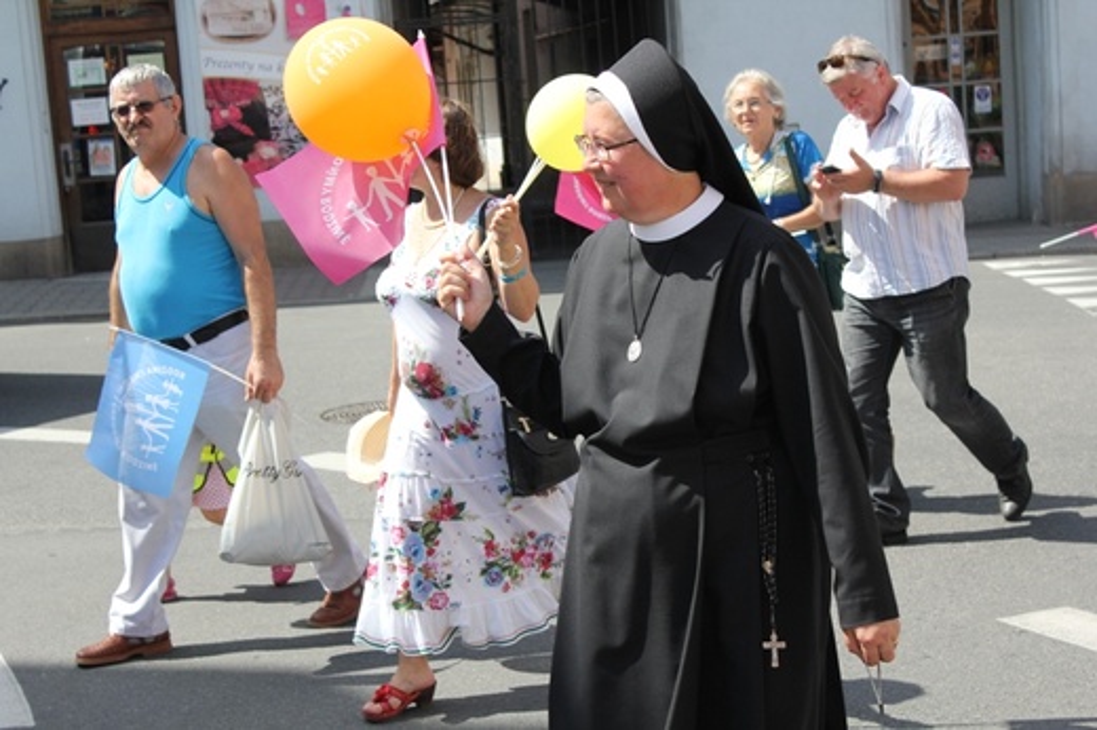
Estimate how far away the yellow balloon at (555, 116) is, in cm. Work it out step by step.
Edges: (572, 73), (560, 171)
True size ≈ 26.1 cm
Apparent size = √((572 - 560)² + (171 - 73)²) = 99 px
Focal length ≈ 1930 px
Depth = focal length · true size / apparent size = 1930 · 26.1 / 99 = 508.8 cm
